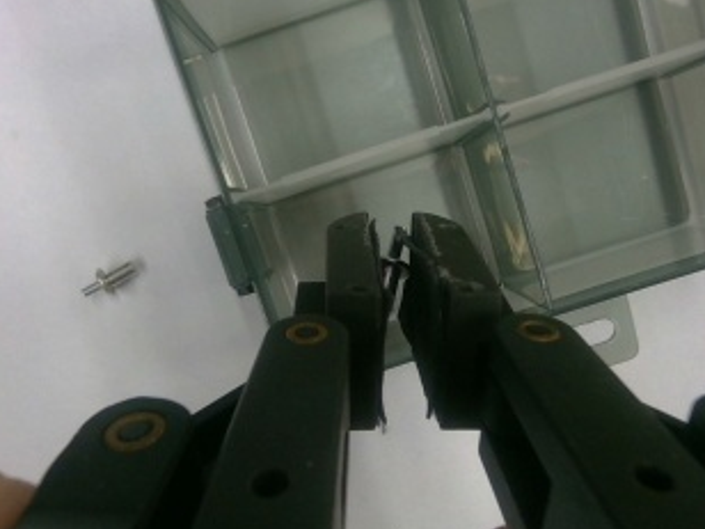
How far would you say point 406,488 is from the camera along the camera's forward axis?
16.6 cm

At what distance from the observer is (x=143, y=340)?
6.37 inches

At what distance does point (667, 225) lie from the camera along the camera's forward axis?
0.16 m

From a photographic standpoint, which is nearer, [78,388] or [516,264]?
[516,264]

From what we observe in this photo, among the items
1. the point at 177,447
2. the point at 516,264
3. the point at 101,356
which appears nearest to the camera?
the point at 177,447

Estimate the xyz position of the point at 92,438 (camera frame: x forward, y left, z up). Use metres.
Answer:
(0.058, 0.031, -0.021)

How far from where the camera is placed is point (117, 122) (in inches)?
6.04

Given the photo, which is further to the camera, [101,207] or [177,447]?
[101,207]

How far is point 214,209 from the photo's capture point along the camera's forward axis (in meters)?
0.12

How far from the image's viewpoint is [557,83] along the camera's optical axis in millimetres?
151

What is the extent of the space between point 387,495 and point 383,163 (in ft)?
0.36

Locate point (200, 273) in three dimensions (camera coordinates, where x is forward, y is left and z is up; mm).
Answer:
(159, 49, -3)

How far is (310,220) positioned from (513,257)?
0.205 feet

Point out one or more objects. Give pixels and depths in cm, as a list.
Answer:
- box (355, 191): 15.5 cm

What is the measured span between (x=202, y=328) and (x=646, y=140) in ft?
0.50

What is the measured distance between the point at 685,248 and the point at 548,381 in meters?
0.12

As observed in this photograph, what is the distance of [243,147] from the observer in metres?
0.15

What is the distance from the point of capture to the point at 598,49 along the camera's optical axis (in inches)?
5.88
